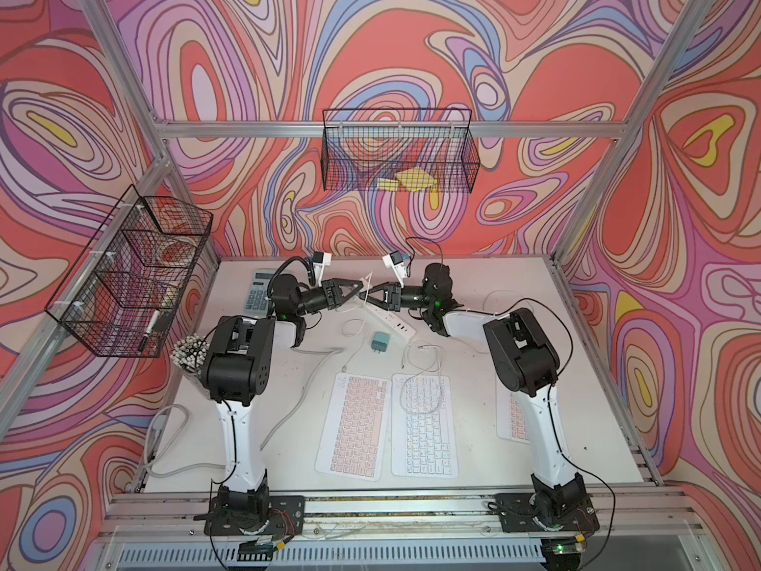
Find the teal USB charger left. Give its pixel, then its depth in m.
(380, 341), 0.999 m
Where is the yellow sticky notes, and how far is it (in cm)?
(413, 179), 93.3 cm
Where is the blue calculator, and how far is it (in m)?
(260, 280), 1.144 m
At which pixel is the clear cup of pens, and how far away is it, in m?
(189, 353), 0.786 m
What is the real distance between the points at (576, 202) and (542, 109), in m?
0.34
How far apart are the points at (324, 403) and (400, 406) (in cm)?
19.2
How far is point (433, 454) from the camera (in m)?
0.83
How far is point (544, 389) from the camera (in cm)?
62.2
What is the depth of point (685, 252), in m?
0.76
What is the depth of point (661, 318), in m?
0.82
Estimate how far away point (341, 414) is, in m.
0.89
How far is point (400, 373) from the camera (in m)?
0.95
